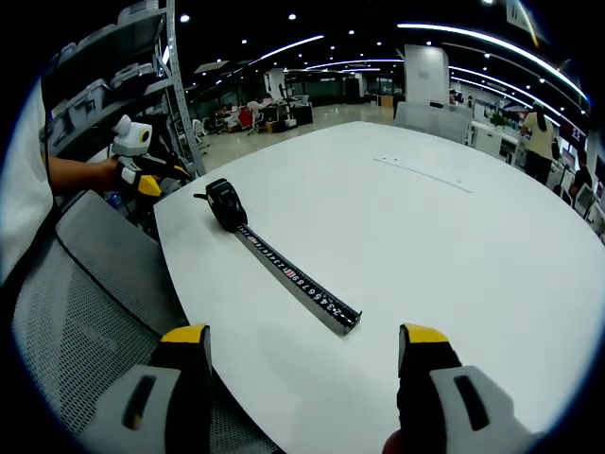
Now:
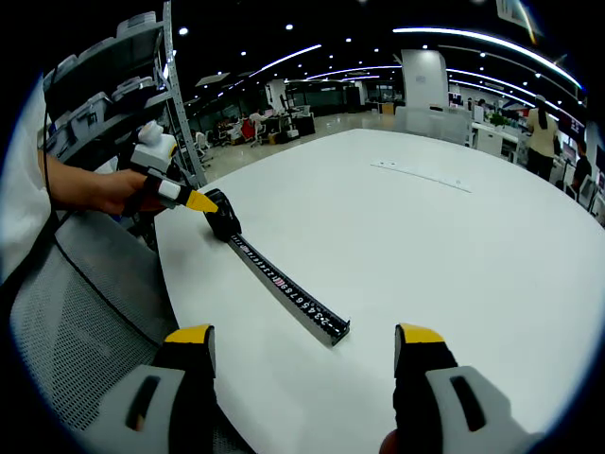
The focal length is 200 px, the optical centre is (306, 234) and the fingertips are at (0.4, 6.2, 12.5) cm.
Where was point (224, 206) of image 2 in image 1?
[231, 197]
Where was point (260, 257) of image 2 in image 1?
[269, 249]
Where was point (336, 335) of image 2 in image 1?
[348, 324]
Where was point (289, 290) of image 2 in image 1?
[301, 282]
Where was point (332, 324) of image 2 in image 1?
[344, 315]
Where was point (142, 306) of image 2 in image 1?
[146, 299]
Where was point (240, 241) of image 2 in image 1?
[247, 232]
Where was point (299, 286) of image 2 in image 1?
[310, 277]
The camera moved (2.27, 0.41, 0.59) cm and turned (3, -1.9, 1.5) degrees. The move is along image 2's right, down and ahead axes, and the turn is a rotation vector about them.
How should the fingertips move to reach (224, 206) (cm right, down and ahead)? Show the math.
Match in image 1: (231, 197)
Lens distortion: too large to triangulate
Estimated depth ≈ 32.5 cm
Right of the camera ≈ -14.2 cm
Down from the camera ≈ -4.8 cm
Offset = (right, down, depth) - fingertips = (-14.2, -4.8, 32.5) - (0.4, 6.2, 12.5) = (-14.6, -11.0, 20.0) cm
Would the fingertips close on that exact spot? no
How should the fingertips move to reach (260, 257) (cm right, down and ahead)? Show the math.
Match in image 1: (269, 249)
Lens distortion: small
With the camera's turn undone = (269, 249) rotated by (-3, 1.9, -1.5) degrees = (276, 260)
Parallax in x = 276 - 260 = 16 px
Pixels from centre = 276 - 306 = -30 px
Depth = (focal length × move right - pixels from centre × move ahead) / parallax = (200 × 2.27 - (-30) × 0.59) / 16 = (454 - (-17.7)) / 16 = 471.7 / 16 = 29.5 cm
Right of the camera ≈ -6.9 cm
Down from the camera ≈ 3.6 cm
Offset = (right, down, depth) - fingertips = (-6.9, 3.6, 29.5) - (0.4, 6.2, 12.5) = (-7.3, -2.6, 17.0) cm
Would the fingertips close on that exact spot? no
